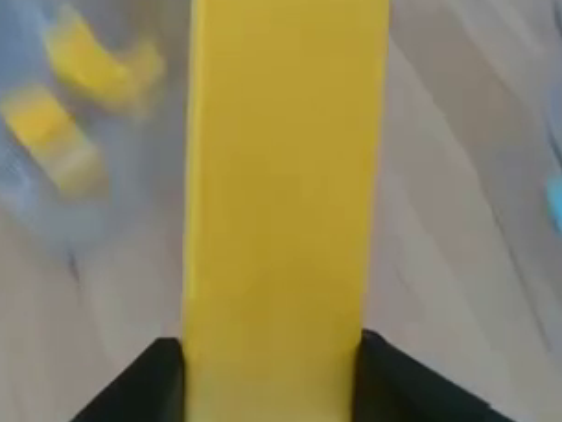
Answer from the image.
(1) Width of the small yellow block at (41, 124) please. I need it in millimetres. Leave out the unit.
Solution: 32
